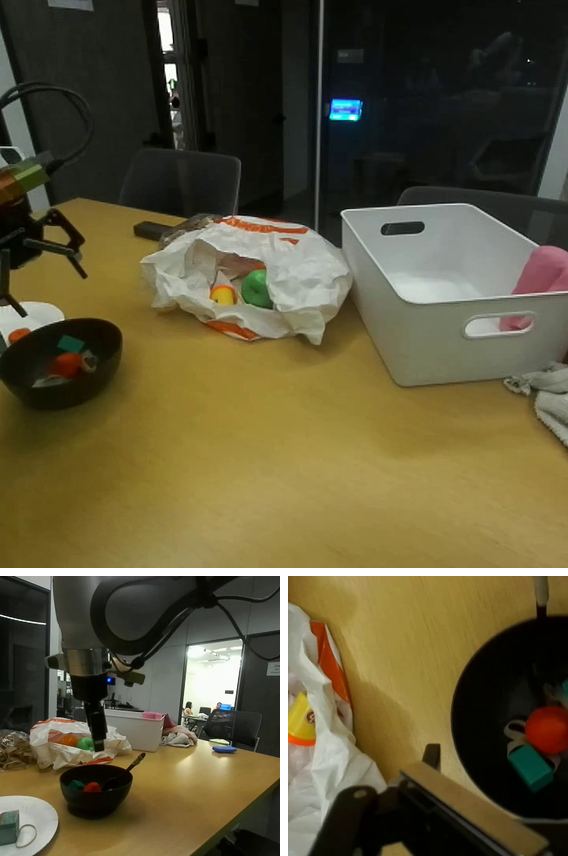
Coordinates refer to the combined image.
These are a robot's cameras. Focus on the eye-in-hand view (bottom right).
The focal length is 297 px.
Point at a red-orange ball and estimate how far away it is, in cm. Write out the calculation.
Position in the image: (550, 729)
Edge pixels: (535, 747), (567, 710)
Size in the image = sqrt((567 - 535)^2 + (747 - 710)^2) = 49 px
Real size ≈ 4.5 cm
Distance = focal length * real size / size in the image = 297 * 4.5 / 49 = 27.3 cm
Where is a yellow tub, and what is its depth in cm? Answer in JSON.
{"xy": [299, 721], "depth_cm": 34.8}
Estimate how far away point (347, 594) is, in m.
0.36
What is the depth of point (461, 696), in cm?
27.1
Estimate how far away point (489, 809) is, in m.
0.09
